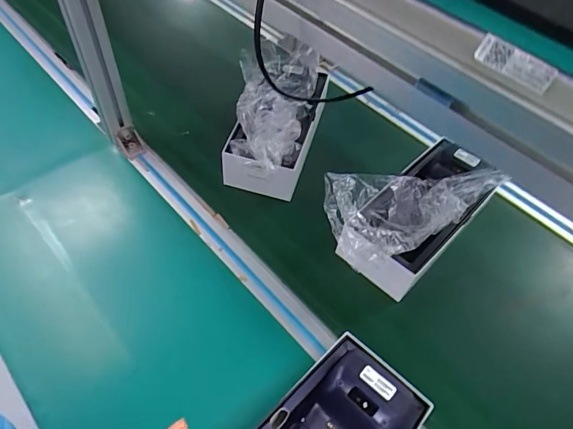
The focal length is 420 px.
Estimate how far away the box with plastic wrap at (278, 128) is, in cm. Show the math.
Opposite edges: (290, 35), (260, 194)
Actual size ≈ 27.2 cm
Size in pixels = √((290 - 260)² + (194 - 35)²) = 162 px
Depth = focal length × actual size / size in pixels = 420 × 27.2 / 162 = 70.5 cm
